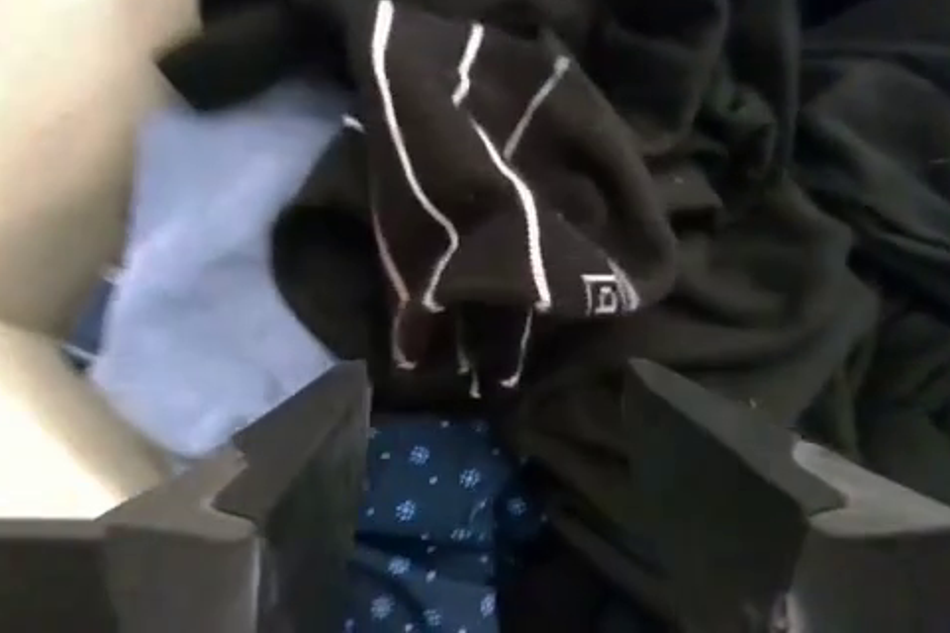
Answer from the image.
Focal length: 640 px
Seen from the wrist camera, the black striped sock at (493,179) is offset from the fingertips by 2 millimeters right.
From the end effector fingertips to the navy dotted fabric at (432,513) it is 63 millimeters.
In the camera picture, the jaws need to travel toward the black striped sock at (493,179) by going up.
The forward distance from the fingertips along the approach axis to the black striped sock at (493,179) is 31 millimeters.
